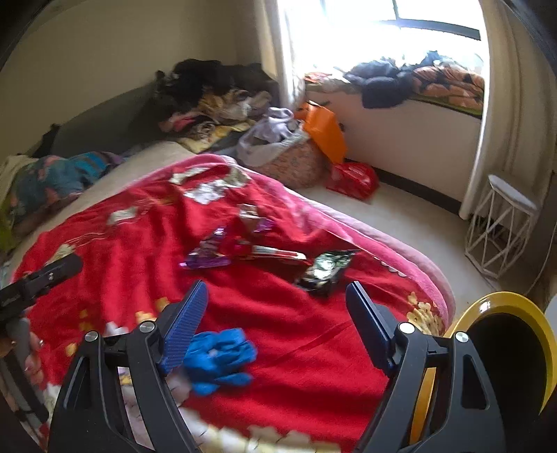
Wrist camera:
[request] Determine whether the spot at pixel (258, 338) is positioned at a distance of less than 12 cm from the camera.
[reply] no
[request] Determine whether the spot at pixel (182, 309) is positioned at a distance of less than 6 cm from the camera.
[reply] no
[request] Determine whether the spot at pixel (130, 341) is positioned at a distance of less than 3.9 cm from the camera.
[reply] no
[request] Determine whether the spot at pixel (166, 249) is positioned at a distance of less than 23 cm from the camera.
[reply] no
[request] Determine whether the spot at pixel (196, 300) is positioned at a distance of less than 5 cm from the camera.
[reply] no
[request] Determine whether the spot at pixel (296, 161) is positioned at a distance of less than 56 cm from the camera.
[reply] no
